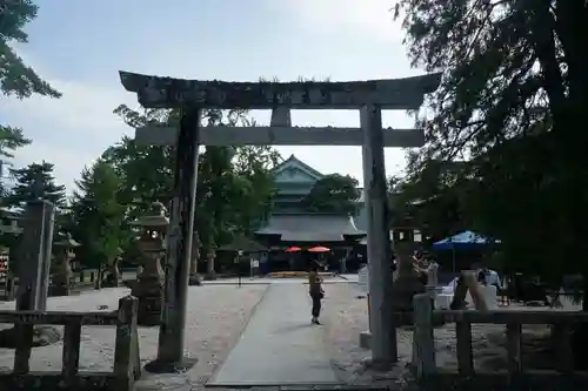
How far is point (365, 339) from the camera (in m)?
10.301
